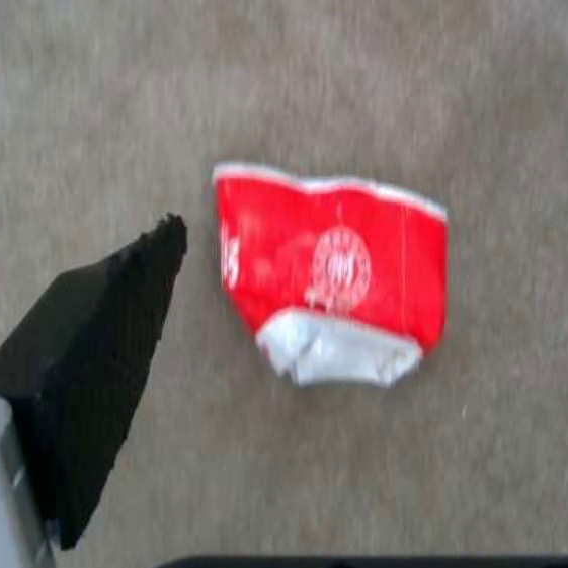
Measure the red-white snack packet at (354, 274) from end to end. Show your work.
Physical size ≈ 14.8 cm
Opposite edges: (221, 273), (445, 276)
Apparent size = √((445 − 221)² + (276 − 273)²) = 224 px
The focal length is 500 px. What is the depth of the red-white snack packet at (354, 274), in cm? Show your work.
Distance from the camera = focal length × physical size ÷ apparent size = 500 × 14.8 ÷ 224 = 33.0 cm
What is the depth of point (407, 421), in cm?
33.3
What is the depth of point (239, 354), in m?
0.300
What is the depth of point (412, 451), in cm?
33.1
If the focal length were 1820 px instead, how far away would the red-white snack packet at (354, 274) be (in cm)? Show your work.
Distance from the camera = focal length × physical size ÷ apparent size = 1820 × 14.8 ÷ 224 = 120.2 cm
